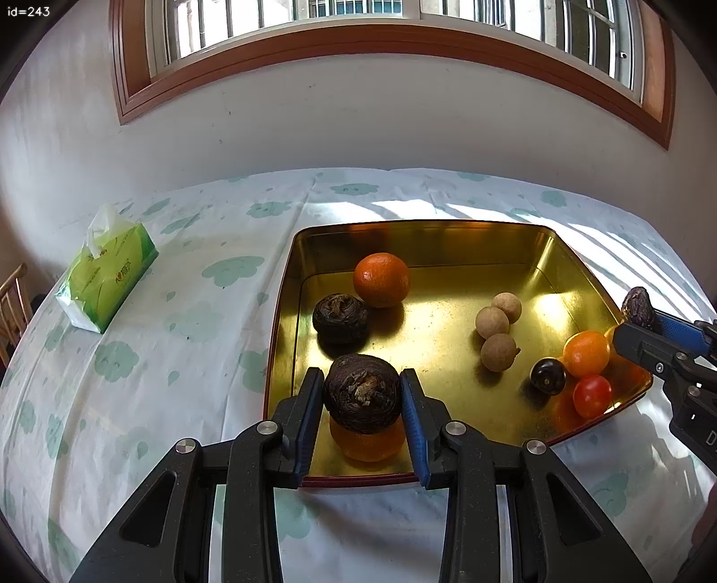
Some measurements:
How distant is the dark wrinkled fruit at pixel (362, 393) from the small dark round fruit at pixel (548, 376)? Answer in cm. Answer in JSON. {"answer_cm": 12.6}
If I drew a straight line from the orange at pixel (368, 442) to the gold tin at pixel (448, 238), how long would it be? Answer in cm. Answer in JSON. {"answer_cm": 17.4}
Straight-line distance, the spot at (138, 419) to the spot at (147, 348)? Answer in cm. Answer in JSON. {"answer_cm": 6.8}
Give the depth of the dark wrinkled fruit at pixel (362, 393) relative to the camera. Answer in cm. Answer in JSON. {"answer_cm": 10.4}
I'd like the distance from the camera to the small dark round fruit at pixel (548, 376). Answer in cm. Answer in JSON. {"answer_cm": 14.2}
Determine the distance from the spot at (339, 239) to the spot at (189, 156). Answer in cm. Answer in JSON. {"answer_cm": 60.0}
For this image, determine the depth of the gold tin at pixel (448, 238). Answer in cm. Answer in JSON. {"answer_cm": 22.1}
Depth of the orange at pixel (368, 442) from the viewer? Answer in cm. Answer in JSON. {"answer_cm": 11.9}
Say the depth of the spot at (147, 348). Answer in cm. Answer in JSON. {"answer_cm": 18.7}
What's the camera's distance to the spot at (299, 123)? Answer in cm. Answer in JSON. {"answer_cm": 47.4}
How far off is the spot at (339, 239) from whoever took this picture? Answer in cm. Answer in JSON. {"answer_cm": 21.3}
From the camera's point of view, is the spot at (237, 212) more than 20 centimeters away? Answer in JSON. {"answer": true}
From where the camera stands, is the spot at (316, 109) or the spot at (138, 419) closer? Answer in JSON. {"answer": "spot at (138, 419)"}
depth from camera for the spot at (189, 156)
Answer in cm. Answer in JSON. {"answer_cm": 51.8}
